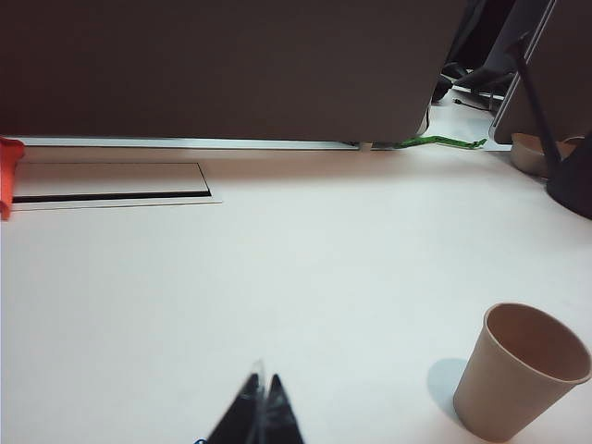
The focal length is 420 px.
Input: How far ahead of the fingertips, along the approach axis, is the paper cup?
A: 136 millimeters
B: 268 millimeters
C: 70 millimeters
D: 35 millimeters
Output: A
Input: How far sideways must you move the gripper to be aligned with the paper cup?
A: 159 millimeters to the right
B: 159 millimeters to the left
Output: A
